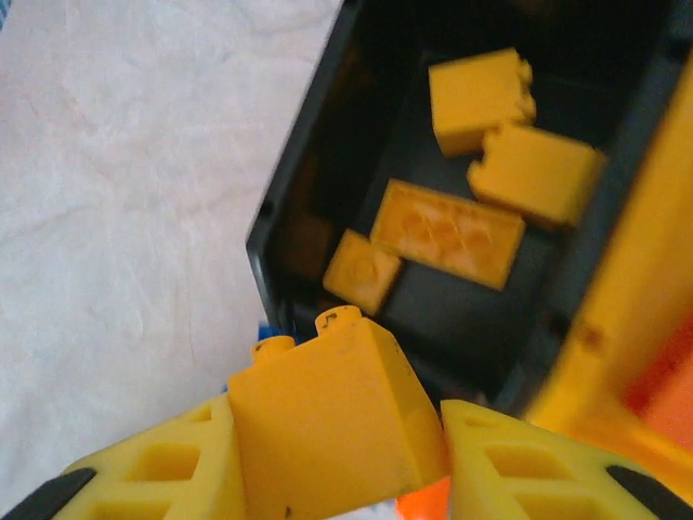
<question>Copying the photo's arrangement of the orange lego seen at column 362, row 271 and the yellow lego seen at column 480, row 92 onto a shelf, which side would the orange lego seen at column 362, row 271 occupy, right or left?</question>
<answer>left</answer>
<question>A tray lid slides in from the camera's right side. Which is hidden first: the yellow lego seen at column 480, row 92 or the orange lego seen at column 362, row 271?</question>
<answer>the yellow lego</answer>
